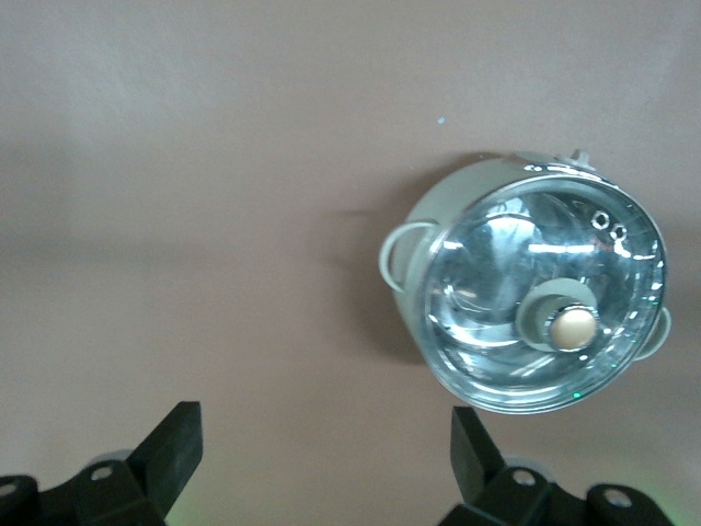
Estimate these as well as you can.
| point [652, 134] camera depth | 48.6 cm |
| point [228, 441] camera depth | 58.2 cm |
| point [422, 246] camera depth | 38.3 cm |
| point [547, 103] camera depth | 46.9 cm |
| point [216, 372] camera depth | 54.9 cm |
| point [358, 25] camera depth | 43.5 cm |
